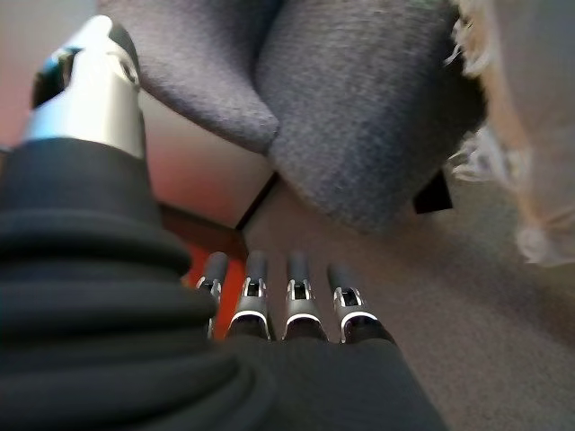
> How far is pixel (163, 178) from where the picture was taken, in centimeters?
Measured from the camera, pixel (163, 178) is 95 centimeters away.
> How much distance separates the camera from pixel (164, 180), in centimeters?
Pixel (164, 180) is at a depth of 96 centimeters.
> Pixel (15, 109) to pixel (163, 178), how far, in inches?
Measured in 3D, the distance from pixel (15, 109) to pixel (163, 178) is 17 inches.
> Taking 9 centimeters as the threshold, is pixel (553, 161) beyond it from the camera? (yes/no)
Yes
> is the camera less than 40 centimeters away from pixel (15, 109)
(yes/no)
No
